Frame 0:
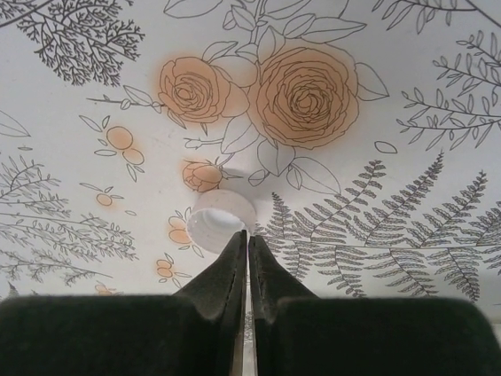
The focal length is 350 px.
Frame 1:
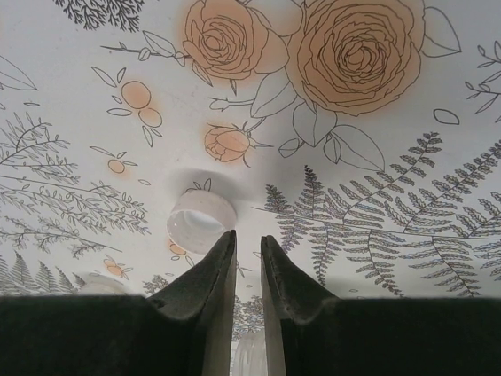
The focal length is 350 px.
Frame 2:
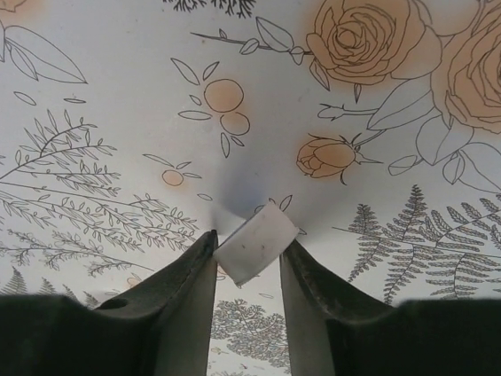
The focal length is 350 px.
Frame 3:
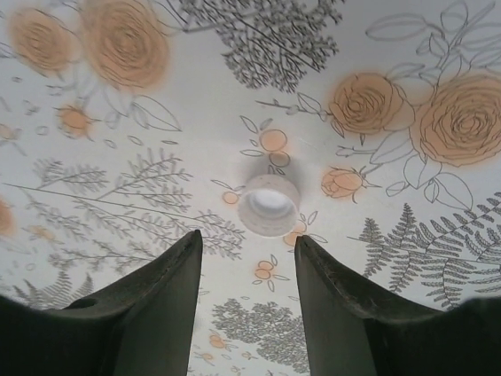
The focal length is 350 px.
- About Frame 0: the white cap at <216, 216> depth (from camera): 167 millimetres
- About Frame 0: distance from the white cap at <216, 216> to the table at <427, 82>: 103 millimetres
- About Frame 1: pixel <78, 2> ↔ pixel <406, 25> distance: 104 millimetres
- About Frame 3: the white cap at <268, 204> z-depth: 185 millimetres
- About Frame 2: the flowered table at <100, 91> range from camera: 115 millimetres
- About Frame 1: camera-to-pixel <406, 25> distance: 98 millimetres
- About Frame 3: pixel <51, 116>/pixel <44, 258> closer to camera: pixel <51, 116>
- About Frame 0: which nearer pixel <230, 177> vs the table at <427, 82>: the table at <427, 82>
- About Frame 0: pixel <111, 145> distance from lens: 155 millimetres
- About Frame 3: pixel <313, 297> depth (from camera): 104 millimetres
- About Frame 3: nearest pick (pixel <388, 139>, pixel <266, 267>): pixel <388, 139>
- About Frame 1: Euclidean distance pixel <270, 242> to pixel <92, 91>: 91 millimetres
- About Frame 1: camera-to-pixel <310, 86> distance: 116 millimetres
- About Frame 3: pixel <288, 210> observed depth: 183 millimetres
